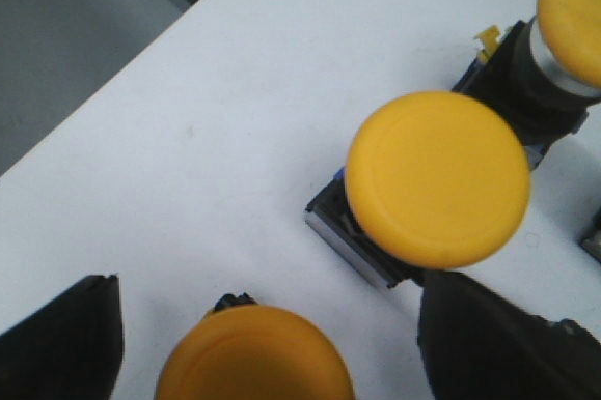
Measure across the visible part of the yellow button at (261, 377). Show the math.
Physical size ≈ 3.6 cm
Edge pixels: (159, 377), (349, 377)
Size in the image = 349 − 159 = 190 px
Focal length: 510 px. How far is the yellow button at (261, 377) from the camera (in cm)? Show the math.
Depth = focal length × physical size / size in the image = 510 × 3.6 / 190 = 9.7 cm
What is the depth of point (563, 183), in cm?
18.4
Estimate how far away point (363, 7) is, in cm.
19.8
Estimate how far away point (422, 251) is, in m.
0.10
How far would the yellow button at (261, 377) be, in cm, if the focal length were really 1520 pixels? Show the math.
Depth = focal length × physical size / size in the image = 1520 × 3.6 / 190 = 28.8 cm
